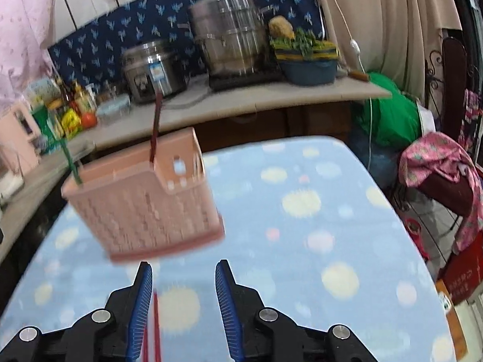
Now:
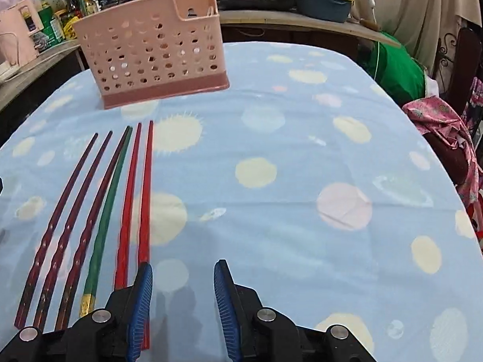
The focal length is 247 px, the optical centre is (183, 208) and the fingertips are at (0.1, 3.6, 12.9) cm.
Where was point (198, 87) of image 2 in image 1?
[194, 245]
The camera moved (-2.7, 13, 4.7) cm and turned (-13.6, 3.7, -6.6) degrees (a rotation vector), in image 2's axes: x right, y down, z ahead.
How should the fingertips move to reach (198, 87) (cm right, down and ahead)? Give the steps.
Same point in image 1: (194, 245)
Lens distortion: too large to triangulate
Estimated depth ≈ 30.3 cm
Right of the camera ≈ 2.0 cm
Down from the camera ≈ -16.3 cm
From the fingertips = (right, down, depth) - fingertips = (2.0, -16.3, 30.3) - (0.1, 3.6, 12.9) = (1.9, -19.9, 17.4) cm
Between the fingers? no
